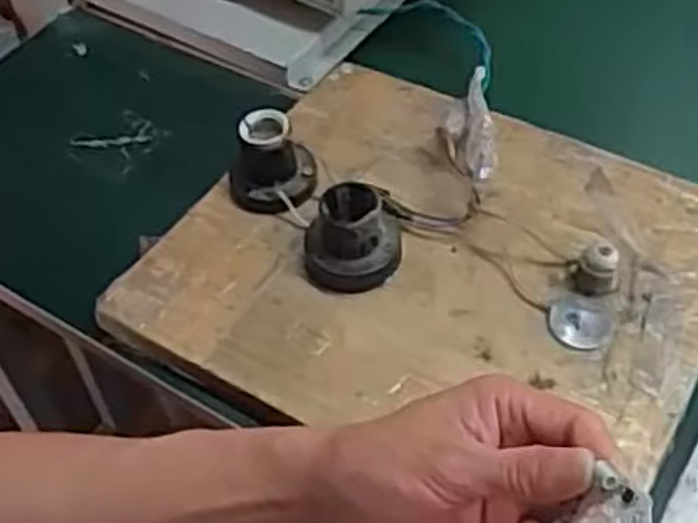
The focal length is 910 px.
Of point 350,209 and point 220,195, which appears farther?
point 220,195

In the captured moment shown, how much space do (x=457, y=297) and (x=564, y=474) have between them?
21.4cm

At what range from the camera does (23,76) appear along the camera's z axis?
754mm

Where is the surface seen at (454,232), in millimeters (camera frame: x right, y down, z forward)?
(66, -18, 574)

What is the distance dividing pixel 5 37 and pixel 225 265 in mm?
358

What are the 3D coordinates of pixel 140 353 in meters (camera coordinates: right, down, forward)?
(-0.126, 0.056, 0.553)

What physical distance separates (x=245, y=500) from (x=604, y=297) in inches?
9.73

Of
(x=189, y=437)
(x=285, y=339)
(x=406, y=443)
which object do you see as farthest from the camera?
(x=285, y=339)

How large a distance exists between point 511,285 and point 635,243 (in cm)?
8.1

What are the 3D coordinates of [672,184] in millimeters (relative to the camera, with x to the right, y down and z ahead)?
(209, -49, 590)

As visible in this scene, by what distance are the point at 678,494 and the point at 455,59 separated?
0.38 meters

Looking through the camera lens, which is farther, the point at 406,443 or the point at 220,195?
the point at 220,195

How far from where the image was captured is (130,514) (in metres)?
0.43

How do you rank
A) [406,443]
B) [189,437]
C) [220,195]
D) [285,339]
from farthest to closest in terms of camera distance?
[220,195], [285,339], [189,437], [406,443]

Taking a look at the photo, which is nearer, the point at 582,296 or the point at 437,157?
the point at 582,296

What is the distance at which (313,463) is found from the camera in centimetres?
39.8

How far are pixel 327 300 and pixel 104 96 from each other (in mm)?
293

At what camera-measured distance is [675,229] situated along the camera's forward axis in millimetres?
568

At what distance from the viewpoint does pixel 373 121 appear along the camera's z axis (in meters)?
0.65

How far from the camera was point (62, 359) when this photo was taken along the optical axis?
0.86 metres

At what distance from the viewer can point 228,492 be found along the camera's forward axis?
0.42 m

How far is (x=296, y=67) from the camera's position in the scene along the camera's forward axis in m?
0.70

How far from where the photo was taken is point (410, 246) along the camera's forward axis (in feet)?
1.89
